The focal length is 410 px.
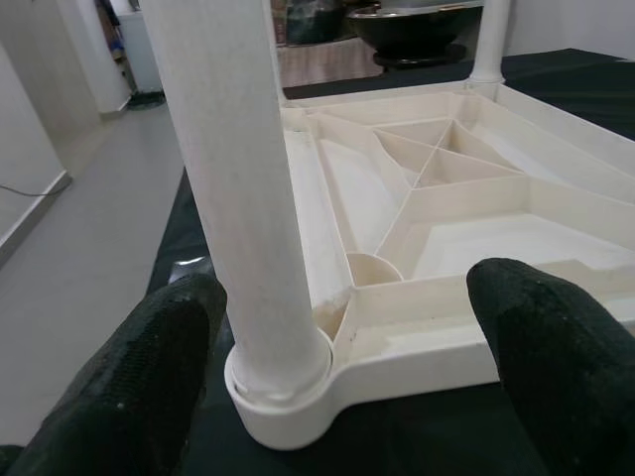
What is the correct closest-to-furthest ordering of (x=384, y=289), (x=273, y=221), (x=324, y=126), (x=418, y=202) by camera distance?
1. (x=273, y=221)
2. (x=384, y=289)
3. (x=418, y=202)
4. (x=324, y=126)

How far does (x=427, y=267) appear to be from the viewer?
0.250m

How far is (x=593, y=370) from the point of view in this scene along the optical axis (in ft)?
0.203

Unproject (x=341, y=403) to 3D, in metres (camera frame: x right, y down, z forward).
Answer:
(0.010, 0.076, 0.188)

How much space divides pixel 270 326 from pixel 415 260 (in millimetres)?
128

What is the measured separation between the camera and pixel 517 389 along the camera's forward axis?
8.2 centimetres

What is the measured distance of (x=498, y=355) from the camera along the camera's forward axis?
0.090 meters

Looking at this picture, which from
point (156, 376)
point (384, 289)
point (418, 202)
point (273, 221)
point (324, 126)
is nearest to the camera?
point (156, 376)

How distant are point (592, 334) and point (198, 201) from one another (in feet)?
0.387

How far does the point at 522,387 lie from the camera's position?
8.0 centimetres

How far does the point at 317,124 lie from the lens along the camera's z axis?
0.454 meters

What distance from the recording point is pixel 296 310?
0.523 ft

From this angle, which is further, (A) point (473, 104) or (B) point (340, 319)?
(A) point (473, 104)

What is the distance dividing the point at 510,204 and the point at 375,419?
0.183m

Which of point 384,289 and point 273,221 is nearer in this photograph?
point 273,221

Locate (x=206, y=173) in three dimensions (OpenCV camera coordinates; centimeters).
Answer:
(-3.7, -2.2, 13.2)

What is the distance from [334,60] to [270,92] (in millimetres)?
1183

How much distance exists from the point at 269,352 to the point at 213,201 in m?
0.066

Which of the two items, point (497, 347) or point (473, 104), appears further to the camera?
point (473, 104)

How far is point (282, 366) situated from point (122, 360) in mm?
107

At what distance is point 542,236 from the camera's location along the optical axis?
0.869ft

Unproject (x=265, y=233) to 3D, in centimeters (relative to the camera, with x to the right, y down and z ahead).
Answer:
(-1.9, -0.2, 14.1)

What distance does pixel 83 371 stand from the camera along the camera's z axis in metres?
0.065
